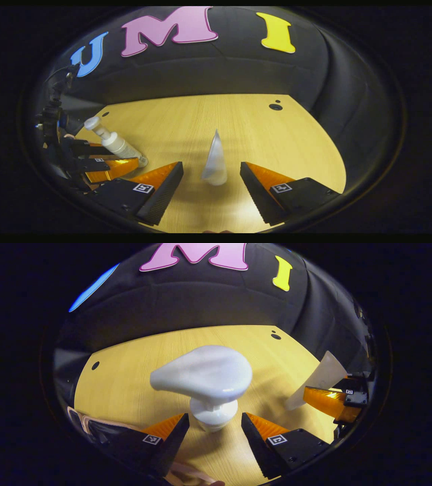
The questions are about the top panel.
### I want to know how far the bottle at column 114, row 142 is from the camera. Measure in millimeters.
152 millimeters

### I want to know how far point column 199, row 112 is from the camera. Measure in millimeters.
438 millimeters

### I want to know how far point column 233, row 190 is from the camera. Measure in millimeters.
198 millimeters

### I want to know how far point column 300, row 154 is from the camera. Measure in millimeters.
258 millimeters

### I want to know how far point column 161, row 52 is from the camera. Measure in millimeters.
354 millimeters

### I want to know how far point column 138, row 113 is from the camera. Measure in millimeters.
443 millimeters

